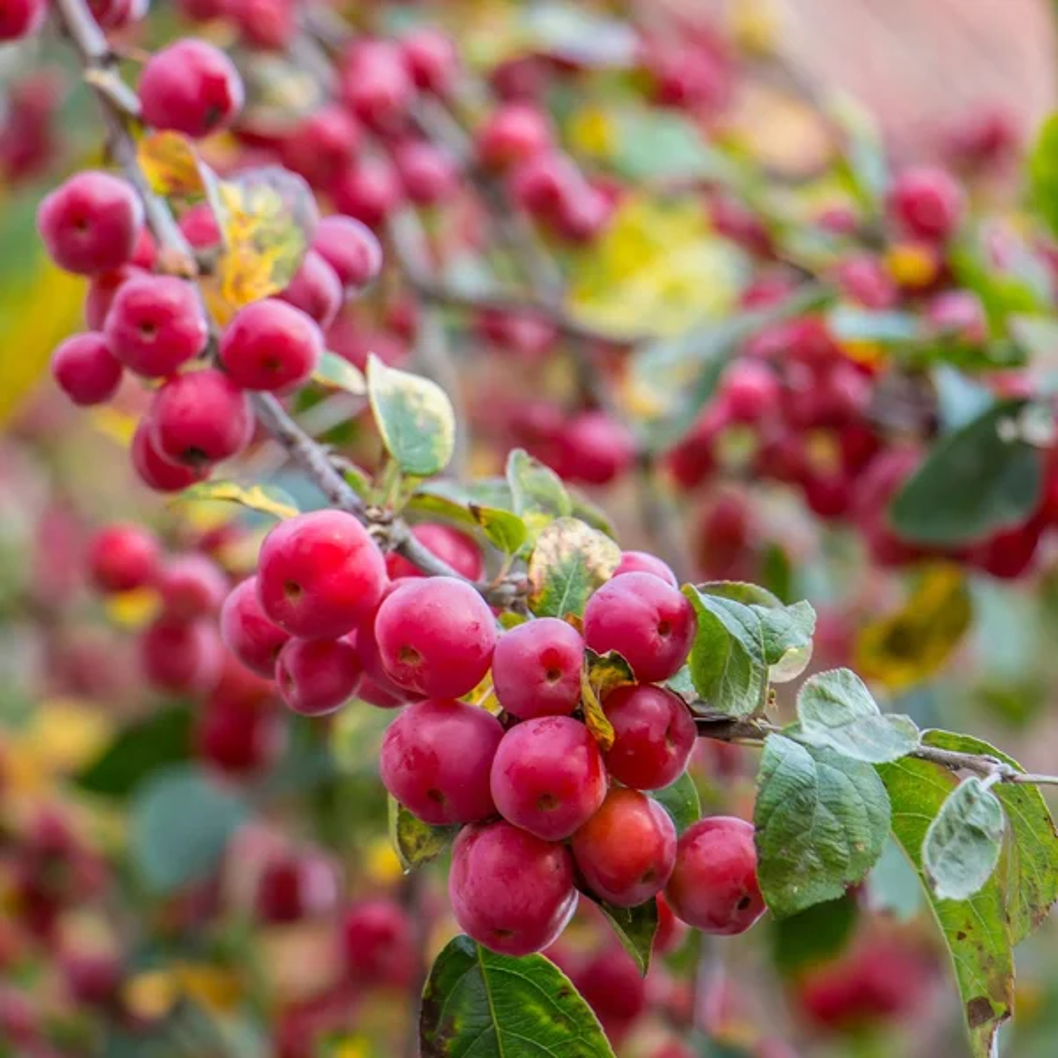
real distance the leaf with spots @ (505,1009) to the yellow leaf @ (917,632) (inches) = 10.2
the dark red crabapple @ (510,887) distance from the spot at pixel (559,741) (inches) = 1.0
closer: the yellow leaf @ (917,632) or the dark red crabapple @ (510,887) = dark red crabapple
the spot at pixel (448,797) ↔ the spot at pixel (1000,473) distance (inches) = 9.7
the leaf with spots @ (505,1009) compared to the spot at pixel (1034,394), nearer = leaf with spots @ (505,1009)
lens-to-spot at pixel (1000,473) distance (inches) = 21.5
